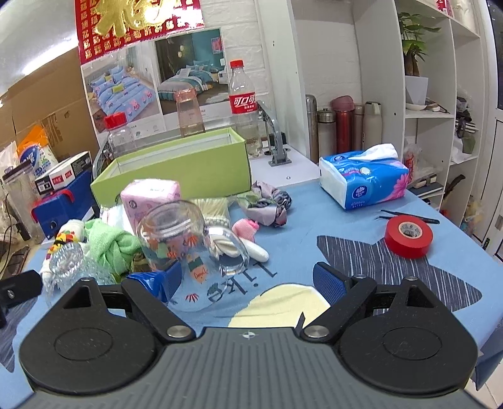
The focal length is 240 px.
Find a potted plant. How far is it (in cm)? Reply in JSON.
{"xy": [412, 88], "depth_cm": 54.0}
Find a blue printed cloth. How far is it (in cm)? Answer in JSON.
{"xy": [313, 216], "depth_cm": 34.7}
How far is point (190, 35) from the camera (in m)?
0.495
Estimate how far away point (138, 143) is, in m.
0.547
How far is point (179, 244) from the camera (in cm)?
19.9
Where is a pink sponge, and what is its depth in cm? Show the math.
Position in the image: (245, 227)
Edges: (233, 224), (256, 232)
Size in the image = sqrt((256 - 233)**2 + (232 - 224)**2) = 24 px
Actual size ~ 2.9 cm
Depth = focal length * actual size / size in the image = 240 * 2.9 / 24 = 29.0 cm
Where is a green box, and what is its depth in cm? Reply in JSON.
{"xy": [208, 164], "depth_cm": 37.5}
